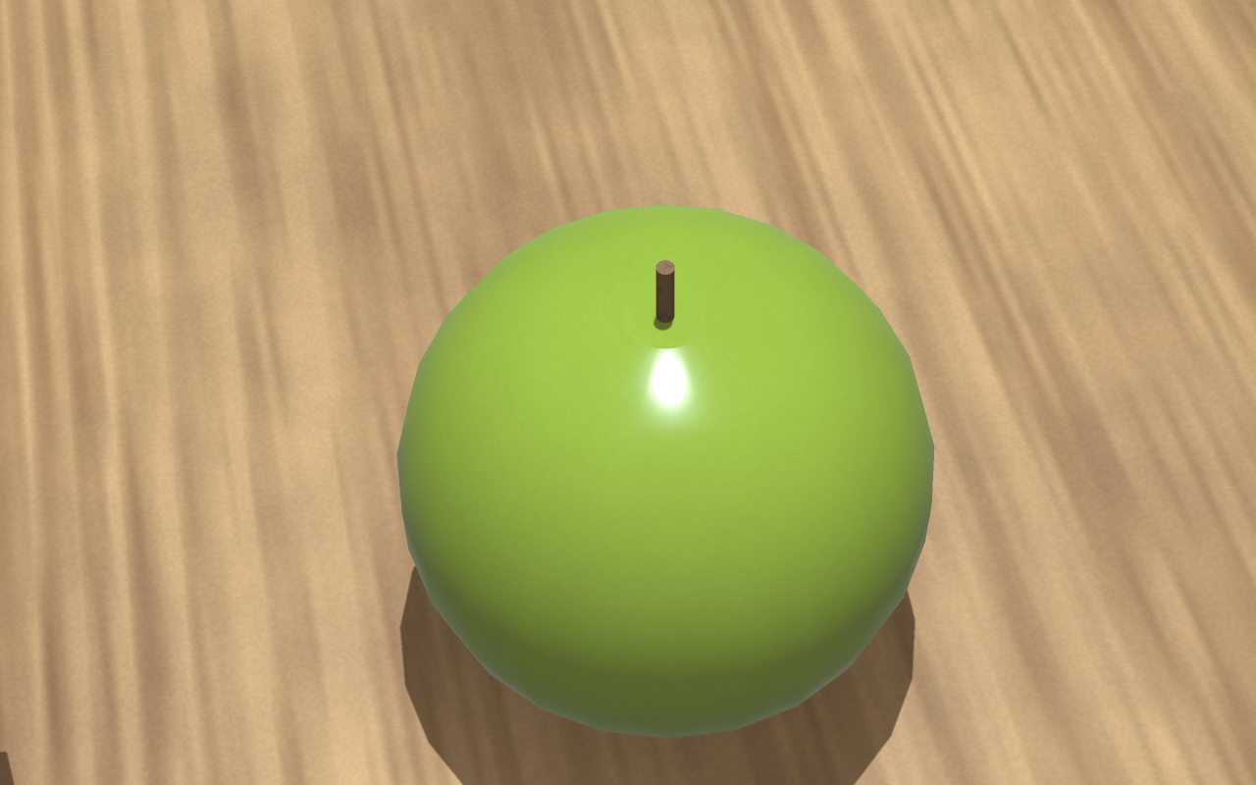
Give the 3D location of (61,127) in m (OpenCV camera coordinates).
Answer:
(-0.110, -0.051, 0.417)

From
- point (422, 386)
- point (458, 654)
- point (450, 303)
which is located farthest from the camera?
point (450, 303)

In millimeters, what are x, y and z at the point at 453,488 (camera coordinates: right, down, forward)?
(-24, 13, 296)

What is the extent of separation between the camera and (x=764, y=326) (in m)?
0.294

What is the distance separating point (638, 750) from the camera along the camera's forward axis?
335 mm

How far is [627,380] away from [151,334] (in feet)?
0.428

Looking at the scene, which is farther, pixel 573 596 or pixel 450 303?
pixel 450 303

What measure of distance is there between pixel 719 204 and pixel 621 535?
0.131 metres

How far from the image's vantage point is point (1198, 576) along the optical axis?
35.3cm

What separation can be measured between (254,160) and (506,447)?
0.143 meters

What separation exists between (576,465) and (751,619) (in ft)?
0.103

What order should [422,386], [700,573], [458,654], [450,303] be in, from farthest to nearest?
1. [450,303]
2. [458,654]
3. [422,386]
4. [700,573]

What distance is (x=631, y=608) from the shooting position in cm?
28.7

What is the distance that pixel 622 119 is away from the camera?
0.416m

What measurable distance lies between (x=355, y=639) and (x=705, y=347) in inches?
3.60

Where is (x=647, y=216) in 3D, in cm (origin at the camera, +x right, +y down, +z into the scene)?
(0.3, -2.5, 31.2)

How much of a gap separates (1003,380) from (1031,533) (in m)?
0.032

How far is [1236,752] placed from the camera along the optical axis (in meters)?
0.334

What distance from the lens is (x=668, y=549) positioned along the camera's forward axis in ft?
0.932

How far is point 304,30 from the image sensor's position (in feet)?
1.418

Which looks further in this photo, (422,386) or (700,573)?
(422,386)

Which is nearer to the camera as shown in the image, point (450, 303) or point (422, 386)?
point (422, 386)

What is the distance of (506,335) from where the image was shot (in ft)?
0.977
